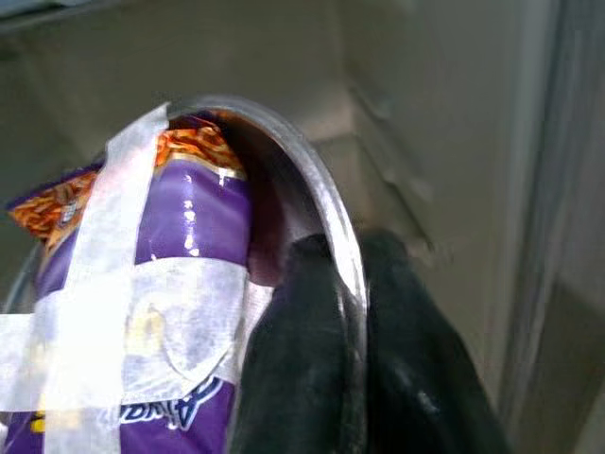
camera-to-purple snack packet at (181, 252) distance: 102 millimeters.
greater camera distance (the surface at (528, 252), the surface at (39, 425)): The surface at (528, 252).
